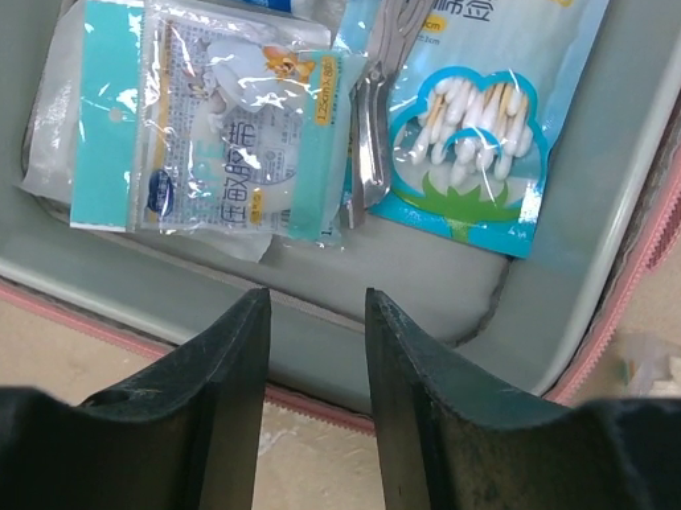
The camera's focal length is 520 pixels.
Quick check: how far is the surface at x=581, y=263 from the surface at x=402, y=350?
~74 mm
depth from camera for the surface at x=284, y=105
~177 mm
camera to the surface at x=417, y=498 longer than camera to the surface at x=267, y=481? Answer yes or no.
No
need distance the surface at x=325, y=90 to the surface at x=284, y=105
~15 mm
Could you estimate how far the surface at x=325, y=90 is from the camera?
~178 mm
